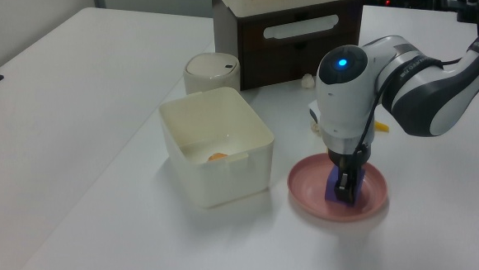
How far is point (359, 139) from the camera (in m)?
0.81
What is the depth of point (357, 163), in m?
0.87
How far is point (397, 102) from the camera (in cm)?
73.1
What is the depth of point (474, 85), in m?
0.70
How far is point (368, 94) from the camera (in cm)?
74.1
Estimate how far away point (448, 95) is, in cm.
69.1
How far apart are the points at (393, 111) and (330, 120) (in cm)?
9.4
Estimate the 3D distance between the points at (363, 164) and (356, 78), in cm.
22.0
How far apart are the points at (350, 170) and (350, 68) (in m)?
0.23
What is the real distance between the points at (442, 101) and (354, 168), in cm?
22.7
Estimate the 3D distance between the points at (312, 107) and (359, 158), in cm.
12.0
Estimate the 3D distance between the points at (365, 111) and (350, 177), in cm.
17.5
